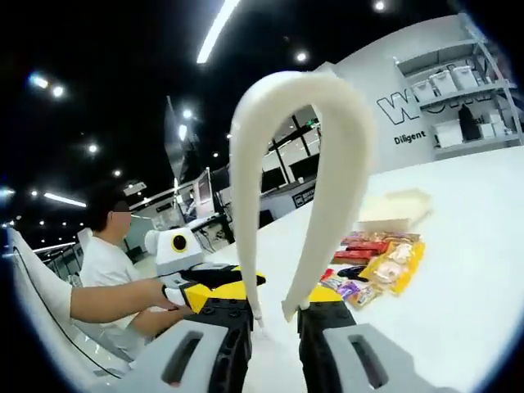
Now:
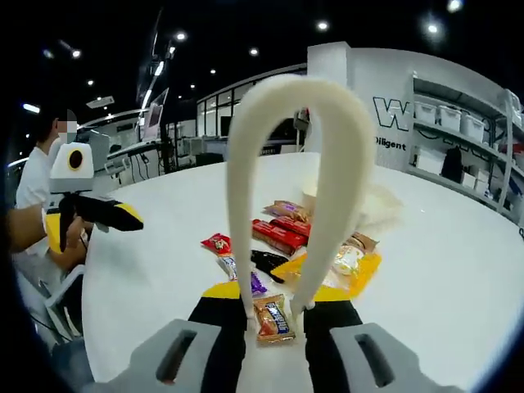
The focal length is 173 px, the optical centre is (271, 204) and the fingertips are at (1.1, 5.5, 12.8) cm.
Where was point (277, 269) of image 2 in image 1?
[362, 273]
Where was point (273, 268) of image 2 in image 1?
[359, 273]
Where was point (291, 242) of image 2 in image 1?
[365, 256]
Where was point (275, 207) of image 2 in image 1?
[346, 238]
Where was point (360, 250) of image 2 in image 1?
[409, 244]
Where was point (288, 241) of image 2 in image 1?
[363, 256]
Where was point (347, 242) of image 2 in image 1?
[399, 242]
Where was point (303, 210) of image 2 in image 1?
[365, 233]
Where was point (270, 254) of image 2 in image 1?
[354, 267]
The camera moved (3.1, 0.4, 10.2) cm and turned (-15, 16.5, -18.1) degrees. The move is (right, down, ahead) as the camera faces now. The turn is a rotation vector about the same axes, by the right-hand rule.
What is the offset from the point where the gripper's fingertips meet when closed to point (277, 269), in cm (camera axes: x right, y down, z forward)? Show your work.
In image 1: (362, 273)
Lens distortion: too large to triangulate
Depth ≈ 15.5 cm
Right of the camera ≈ 0.5 cm
Down from the camera ≈ 6.1 cm
From the fingertips = (right, down, depth) - fingertips = (0.5, 6.1, 15.5) - (1.1, 5.5, 12.8) = (-0.6, 0.6, 2.7) cm
Between the fingers? no
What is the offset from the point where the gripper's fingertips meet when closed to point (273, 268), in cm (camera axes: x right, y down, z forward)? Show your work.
In image 1: (359, 273)
Lens distortion: too large to triangulate
Depth ≈ 15.9 cm
Right of the camera ≈ 0.2 cm
Down from the camera ≈ 6.1 cm
From the fingertips = (right, down, depth) - fingertips = (0.2, 6.1, 15.9) - (1.1, 5.5, 12.8) = (-0.9, 0.6, 3.1) cm
Between the fingers? no
